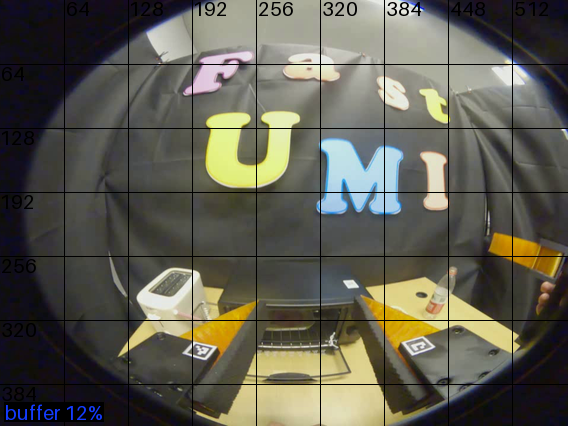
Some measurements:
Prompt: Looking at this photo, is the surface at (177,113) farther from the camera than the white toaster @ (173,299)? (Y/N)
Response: Y

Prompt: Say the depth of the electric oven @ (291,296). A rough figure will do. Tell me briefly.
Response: 0.39 meters from the camera.

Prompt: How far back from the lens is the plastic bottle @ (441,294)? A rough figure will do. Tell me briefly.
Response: Its depth is about 0.36 meters.

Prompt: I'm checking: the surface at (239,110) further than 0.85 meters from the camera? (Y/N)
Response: N

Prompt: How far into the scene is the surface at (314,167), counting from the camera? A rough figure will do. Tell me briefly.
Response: Depth: 0.66 meters.

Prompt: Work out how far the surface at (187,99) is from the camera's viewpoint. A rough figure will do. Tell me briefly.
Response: Maybe 0.61 meters.

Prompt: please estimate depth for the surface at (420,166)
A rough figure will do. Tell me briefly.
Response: 0.66 meters, roughly.

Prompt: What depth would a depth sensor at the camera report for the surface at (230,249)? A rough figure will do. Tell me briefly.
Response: 0.69 meters.

